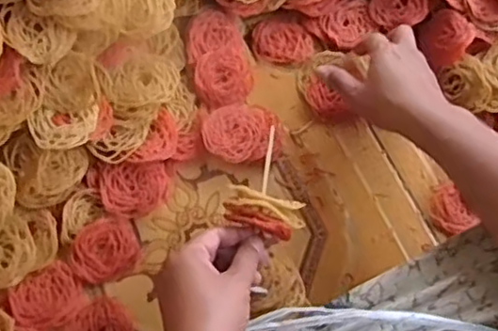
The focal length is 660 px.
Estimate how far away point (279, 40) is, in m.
0.676
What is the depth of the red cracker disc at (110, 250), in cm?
58.2
